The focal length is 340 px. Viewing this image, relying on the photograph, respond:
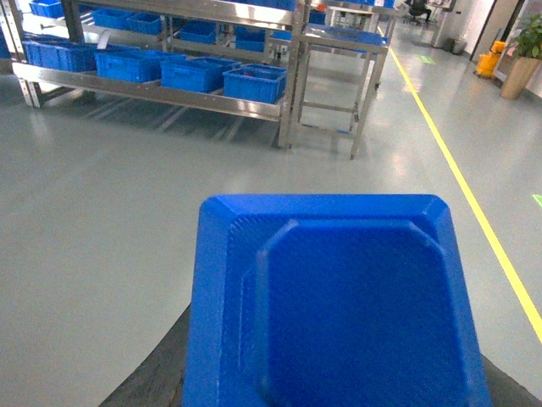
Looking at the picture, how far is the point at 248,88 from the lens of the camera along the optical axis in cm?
220.9

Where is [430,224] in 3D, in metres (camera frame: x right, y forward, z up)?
(0.029, 0.065, -0.002)

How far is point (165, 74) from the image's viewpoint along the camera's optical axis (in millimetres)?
2286

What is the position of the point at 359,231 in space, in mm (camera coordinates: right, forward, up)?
(14, 61, -3)

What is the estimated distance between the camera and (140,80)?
7.507 ft

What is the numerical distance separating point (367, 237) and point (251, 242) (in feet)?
0.071

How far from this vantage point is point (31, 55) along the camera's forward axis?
2.325m

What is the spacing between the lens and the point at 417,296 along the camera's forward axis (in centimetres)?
6.2

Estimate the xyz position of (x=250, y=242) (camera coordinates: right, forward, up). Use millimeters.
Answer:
(-6, 66, -6)

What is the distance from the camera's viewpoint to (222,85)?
2.593m

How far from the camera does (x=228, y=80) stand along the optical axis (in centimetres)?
220.1

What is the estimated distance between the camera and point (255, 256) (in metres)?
0.064

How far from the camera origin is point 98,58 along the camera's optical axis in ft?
7.323
